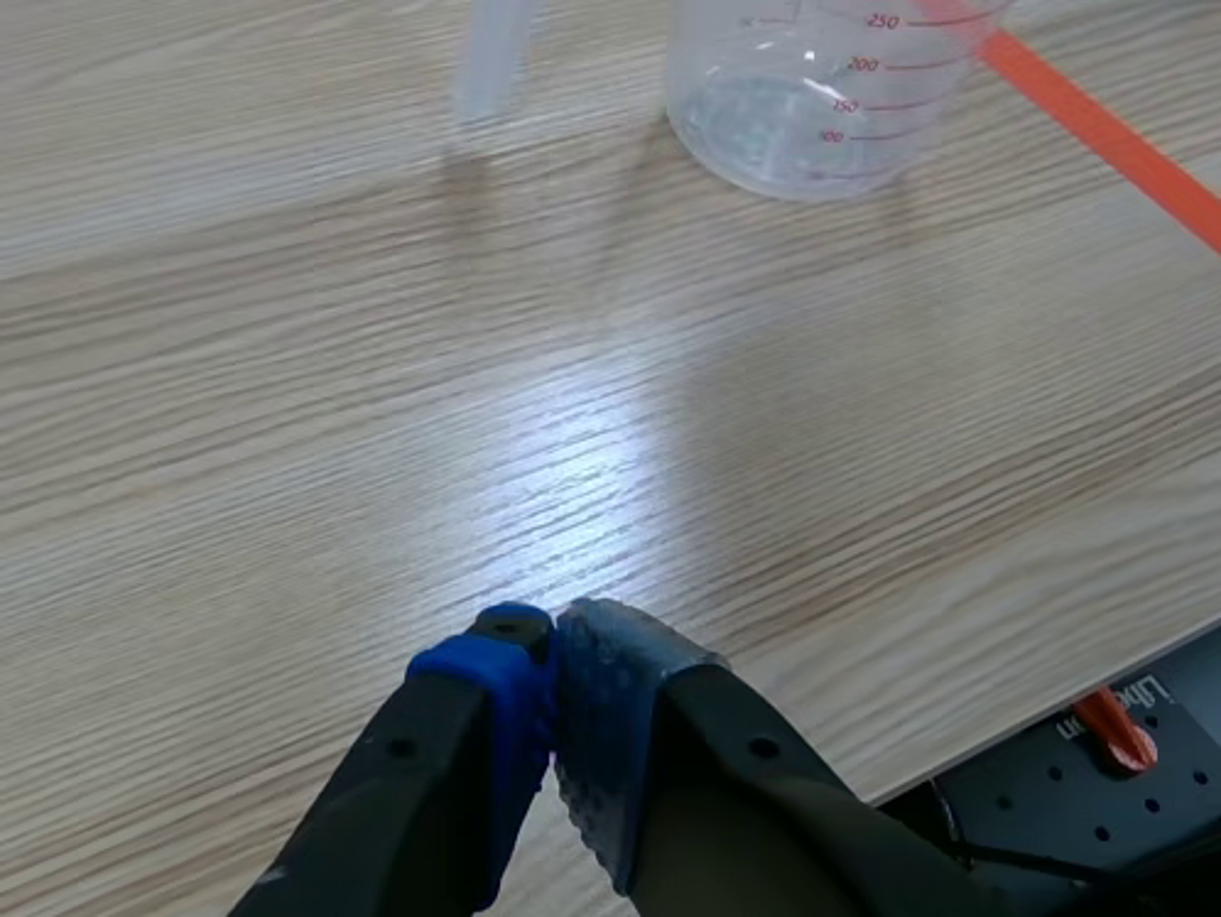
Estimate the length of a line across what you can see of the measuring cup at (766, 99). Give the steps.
True size ≈ 7.1 cm
Edge pixels: (668, 99), (947, 99)
Size in the image = 947 - 668 = 279 px
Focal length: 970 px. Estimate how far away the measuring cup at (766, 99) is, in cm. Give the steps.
Depth = focal length · true size / size in the image = 970 · 7.1 / 279 = 24.7 cm
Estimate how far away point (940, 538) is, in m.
0.216
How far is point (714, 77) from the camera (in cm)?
24.3
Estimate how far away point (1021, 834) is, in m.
0.395
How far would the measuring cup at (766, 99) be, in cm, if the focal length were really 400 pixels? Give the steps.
Depth = focal length · true size / size in the image = 400 · 7.1 / 279 = 10.2 cm
